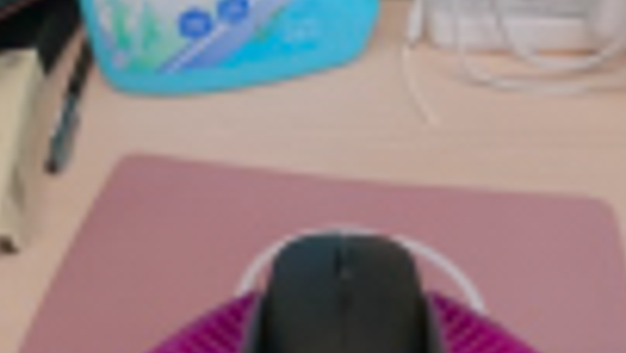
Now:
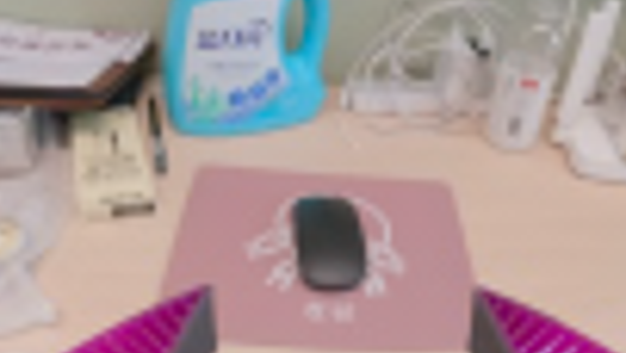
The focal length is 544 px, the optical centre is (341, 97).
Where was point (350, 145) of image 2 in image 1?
[420, 114]
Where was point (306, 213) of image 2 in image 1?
[287, 294]
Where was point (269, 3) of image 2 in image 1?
out of view
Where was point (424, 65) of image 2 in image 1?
out of view
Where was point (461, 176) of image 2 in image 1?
out of view
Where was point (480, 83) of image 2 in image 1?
out of view
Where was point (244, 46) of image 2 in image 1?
out of view
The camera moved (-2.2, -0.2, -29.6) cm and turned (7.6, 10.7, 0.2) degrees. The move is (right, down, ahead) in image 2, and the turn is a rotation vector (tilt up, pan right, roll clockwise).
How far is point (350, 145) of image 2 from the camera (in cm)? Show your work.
Match in image 1: (420, 114)
Lens distortion: small
Corrected for the turn = (420, 114) rotated by (-7.6, -10.7, -0.2) degrees = (318, 187)
Parallax in y = 187 - 145 = 42 px
Pixels from centre = 187 - 97 = 90 px
Depth = (focal length * move down - pixels from centre * move ahead) / parallax = (544 * (-0.2) - 90 * (-29.6)) / 42 = (-108.8 - (-2664)) / 42 = 2555.2 / 42 = 60.8 cm
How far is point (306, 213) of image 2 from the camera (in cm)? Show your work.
Match in image 1: (287, 294)
Lens distortion: too large to triangulate
Depth by eye: about 48.0 cm
